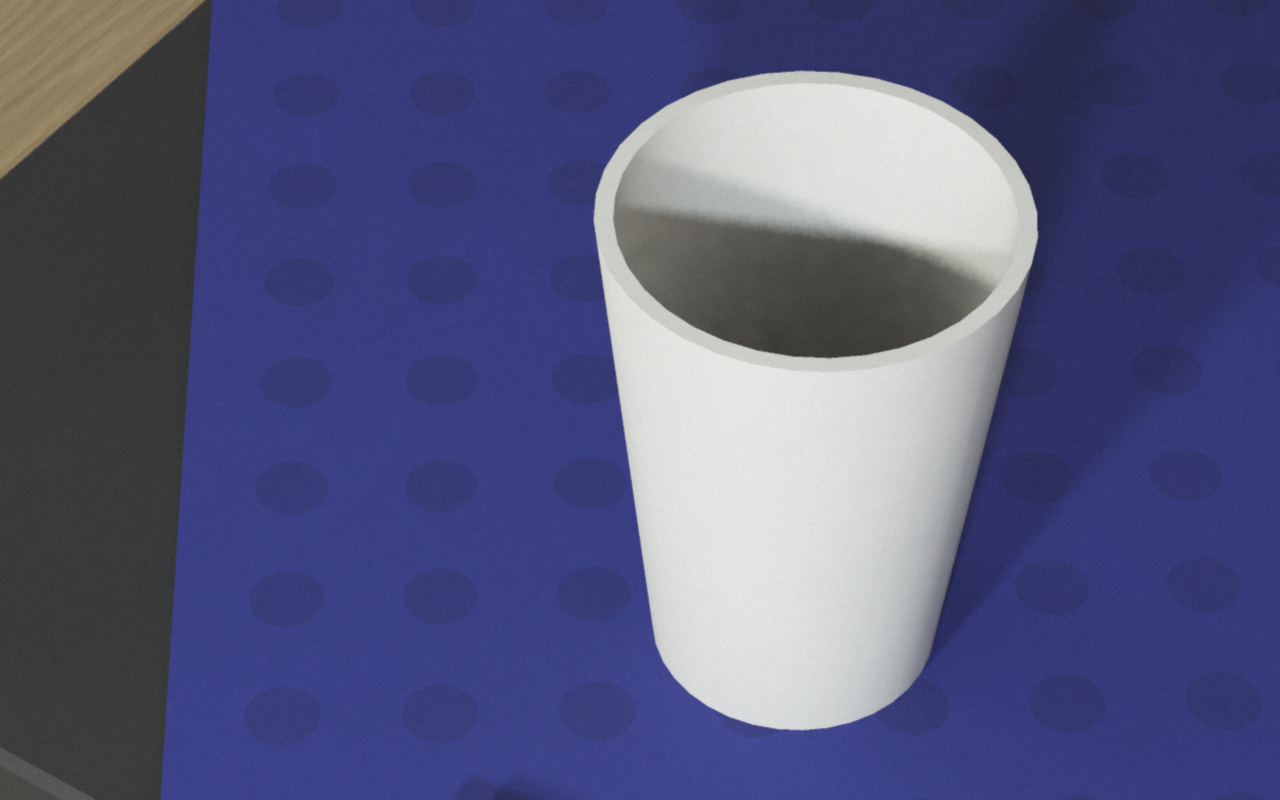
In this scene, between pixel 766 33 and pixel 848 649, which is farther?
pixel 766 33

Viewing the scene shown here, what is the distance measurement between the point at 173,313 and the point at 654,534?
0.133 m

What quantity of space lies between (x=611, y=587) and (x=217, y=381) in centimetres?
8.8

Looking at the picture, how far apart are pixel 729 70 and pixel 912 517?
7.17 inches

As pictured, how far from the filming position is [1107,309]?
782 millimetres

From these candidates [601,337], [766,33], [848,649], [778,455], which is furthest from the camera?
[766,33]

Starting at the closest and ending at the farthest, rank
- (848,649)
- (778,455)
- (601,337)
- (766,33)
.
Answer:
(778,455) < (848,649) < (601,337) < (766,33)

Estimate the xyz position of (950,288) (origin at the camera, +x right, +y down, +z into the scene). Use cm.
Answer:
(5.1, -1.8, 69.0)

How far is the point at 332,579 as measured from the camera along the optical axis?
732mm

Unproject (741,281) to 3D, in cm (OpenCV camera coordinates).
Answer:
(1.7, -2.0, 70.3)

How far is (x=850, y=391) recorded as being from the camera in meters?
0.637

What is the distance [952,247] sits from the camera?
0.686 metres

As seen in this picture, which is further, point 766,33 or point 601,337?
point 766,33

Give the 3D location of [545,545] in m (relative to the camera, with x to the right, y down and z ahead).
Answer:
(-0.017, 0.026, 0.738)

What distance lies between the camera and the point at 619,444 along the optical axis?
0.756m

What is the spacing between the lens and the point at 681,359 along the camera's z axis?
0.642 metres

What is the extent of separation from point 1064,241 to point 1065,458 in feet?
0.189

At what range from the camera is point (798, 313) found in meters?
0.710

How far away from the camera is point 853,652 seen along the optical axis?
0.693 m

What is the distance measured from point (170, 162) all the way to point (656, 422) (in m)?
0.182

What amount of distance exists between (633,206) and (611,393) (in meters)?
0.098

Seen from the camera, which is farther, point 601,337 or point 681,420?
point 601,337

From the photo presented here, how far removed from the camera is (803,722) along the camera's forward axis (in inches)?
27.82
